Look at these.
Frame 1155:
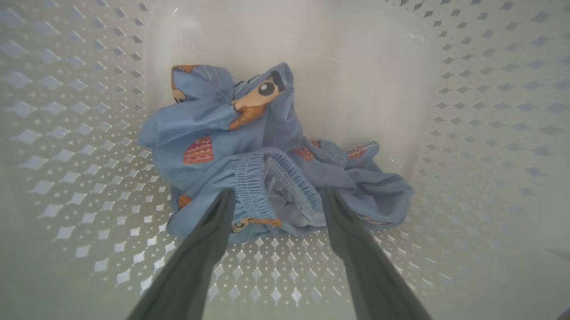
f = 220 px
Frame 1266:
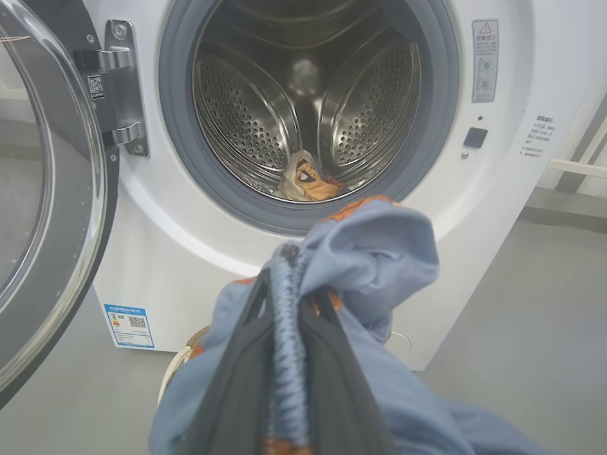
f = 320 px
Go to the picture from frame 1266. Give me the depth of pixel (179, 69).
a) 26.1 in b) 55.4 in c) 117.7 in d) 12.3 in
d) 12.3 in

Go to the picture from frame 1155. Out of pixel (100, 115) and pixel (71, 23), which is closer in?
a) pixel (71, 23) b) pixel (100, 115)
a) pixel (71, 23)

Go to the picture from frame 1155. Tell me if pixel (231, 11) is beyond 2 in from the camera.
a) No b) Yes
b) Yes

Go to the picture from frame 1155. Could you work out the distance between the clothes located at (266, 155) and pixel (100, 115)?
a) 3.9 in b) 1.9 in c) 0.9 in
a) 3.9 in

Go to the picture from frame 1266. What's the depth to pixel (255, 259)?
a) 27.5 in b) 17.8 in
b) 17.8 in

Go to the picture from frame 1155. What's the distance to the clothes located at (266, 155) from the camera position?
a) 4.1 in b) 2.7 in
a) 4.1 in

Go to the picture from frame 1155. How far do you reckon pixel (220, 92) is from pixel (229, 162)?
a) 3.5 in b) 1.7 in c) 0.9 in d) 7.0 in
b) 1.7 in

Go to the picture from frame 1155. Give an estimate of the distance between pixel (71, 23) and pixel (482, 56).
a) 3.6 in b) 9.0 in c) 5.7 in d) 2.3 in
b) 9.0 in

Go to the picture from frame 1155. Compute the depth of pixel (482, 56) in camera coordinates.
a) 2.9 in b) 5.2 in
b) 5.2 in

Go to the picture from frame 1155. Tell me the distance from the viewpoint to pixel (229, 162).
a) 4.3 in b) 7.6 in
a) 4.3 in

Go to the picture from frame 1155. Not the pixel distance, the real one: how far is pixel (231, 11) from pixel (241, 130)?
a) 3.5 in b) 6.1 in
a) 3.5 in

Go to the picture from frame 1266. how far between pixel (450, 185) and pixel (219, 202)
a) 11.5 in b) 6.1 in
a) 11.5 in

